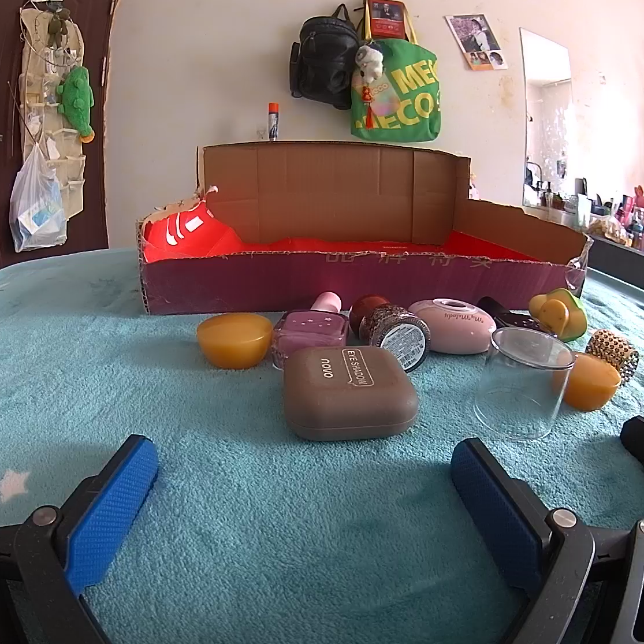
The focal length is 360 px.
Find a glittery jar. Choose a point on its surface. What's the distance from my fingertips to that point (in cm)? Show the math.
Where the fingertips would meet: at (301, 432), depth ≈ 13.1 cm
Glittery jar: at (390, 328), depth ≈ 15.9 cm
Forward = object depth - fingertip depth = 15.9 - 13.1 = 2.8 cm
Right of the fingertips ≈ 4.0 cm
Down from the fingertips ≈ -3.9 cm
Total distance = √(forward² + right² + down²) = √(2.8² + 4.0² + (-3.9)²) = 6.2 cm
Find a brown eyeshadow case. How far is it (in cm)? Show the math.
Location: (339, 394)
Edge pixels: (284, 395), (415, 391)
Size in the image = √((415 - 284)² + (395 - 391)²) = 131 px
Physical size ≈ 4.6 cm
Depth = focal length · physical size / size in the image = 360 · 4.6 / 131 = 12.6 cm
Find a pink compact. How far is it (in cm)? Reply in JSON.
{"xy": [461, 328], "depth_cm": 17.0}
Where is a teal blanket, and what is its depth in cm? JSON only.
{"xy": [284, 576], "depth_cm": 7.2}
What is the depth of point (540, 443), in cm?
11.3
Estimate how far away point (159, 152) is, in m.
1.166
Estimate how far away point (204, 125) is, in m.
1.130
